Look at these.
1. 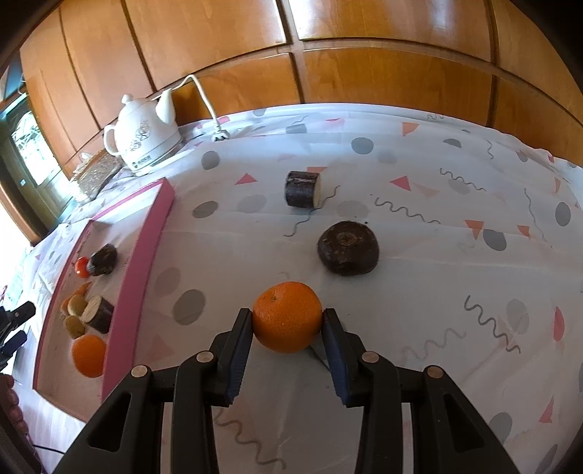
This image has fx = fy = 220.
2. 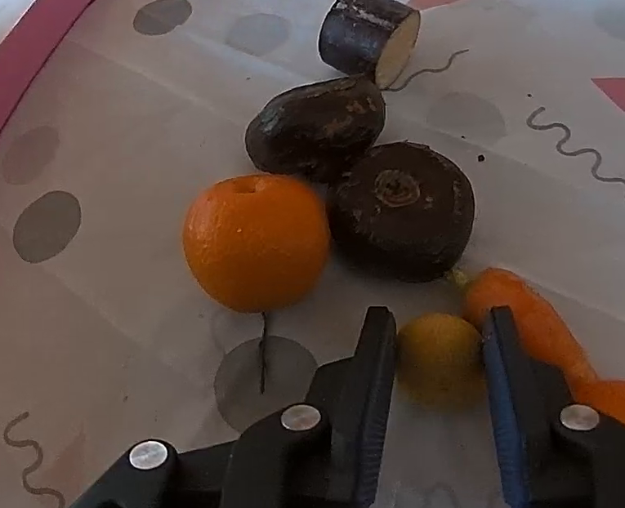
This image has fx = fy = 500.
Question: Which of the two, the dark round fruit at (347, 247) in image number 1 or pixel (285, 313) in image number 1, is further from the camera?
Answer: dark round fruit at (347, 247) in image number 1

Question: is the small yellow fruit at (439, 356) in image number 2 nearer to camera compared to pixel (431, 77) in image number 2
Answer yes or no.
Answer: Yes.

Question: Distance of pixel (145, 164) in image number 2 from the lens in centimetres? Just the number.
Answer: 18.0

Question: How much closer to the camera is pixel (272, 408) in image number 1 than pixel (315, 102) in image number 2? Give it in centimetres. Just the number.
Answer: 3.8

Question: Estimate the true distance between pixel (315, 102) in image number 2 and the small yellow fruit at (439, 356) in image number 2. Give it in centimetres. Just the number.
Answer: 8.0

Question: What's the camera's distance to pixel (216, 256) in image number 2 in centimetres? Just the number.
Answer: 13.0

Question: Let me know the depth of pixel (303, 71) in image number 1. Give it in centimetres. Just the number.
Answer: 31.6

